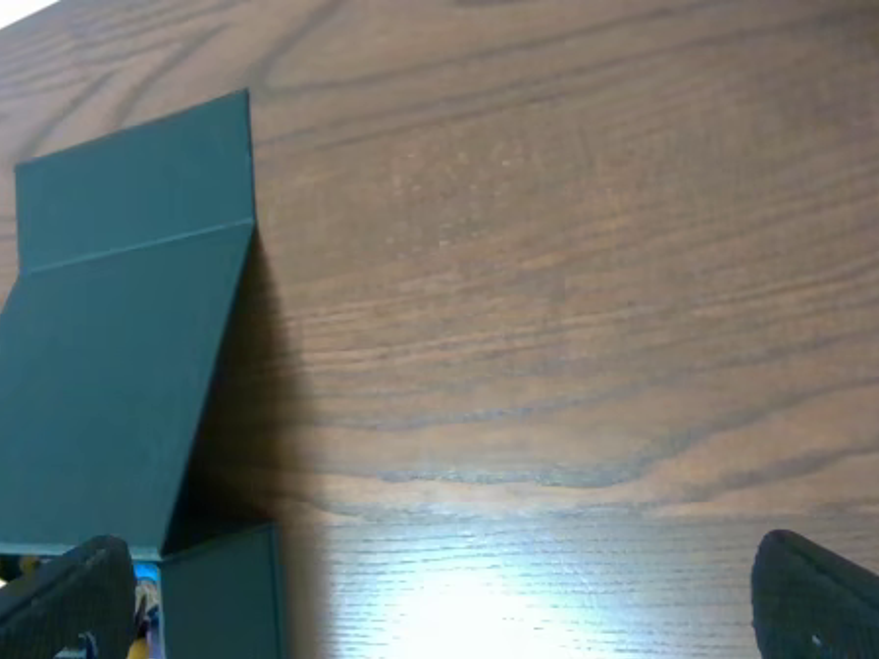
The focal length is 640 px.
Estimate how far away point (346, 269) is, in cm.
33.4
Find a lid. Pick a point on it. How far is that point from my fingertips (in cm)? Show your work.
Where the fingertips would meet: pixel (432, 583), depth ≈ 9.5 cm
Lid: pixel (57, 469), depth ≈ 32.5 cm
Forward = object depth − fingertip depth = 32.5 − 9.5 = 23.0 cm
Right of the fingertips ≈ -19.3 cm
Down from the fingertips ≈ 2.7 cm
Distance = √(forward² + right² + down²) = √(23.0² + (-19.3)² + 2.7²) = 30.1 cm
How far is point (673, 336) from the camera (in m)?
0.271
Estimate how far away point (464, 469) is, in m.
0.306
